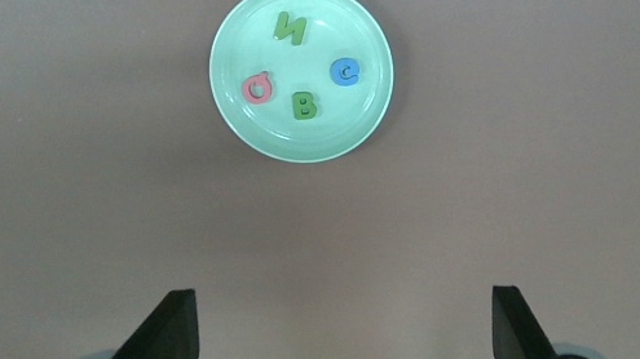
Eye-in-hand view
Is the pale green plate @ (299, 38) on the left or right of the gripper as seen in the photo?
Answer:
Left.
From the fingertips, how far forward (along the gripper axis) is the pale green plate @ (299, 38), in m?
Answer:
Around 0.401 meters.
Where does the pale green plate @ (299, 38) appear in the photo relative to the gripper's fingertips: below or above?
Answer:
Above.
